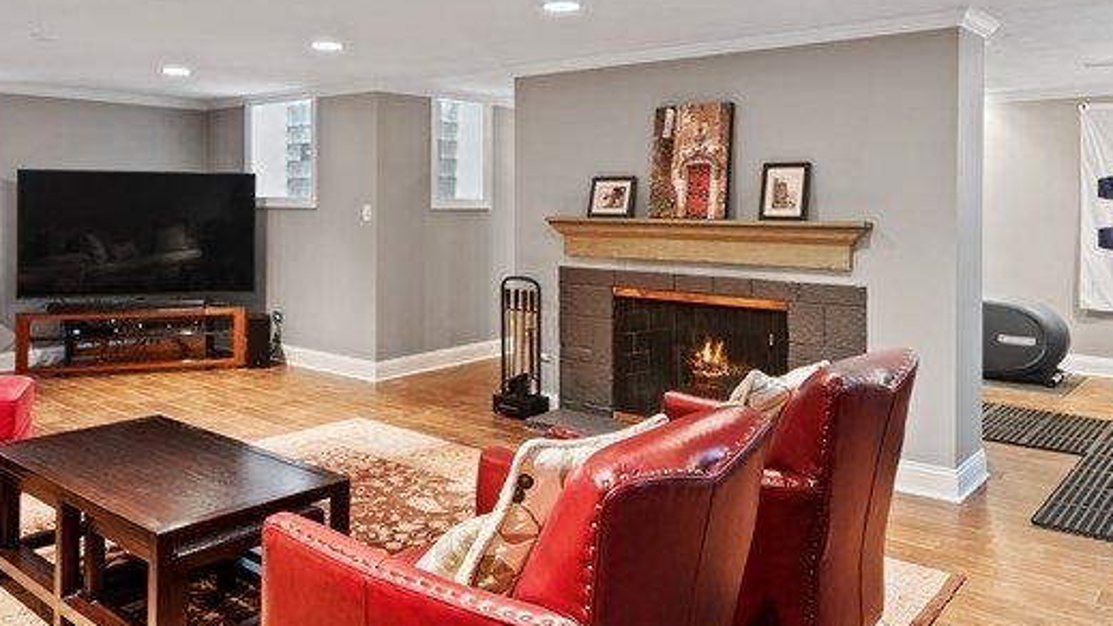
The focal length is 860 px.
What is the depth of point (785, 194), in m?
4.239
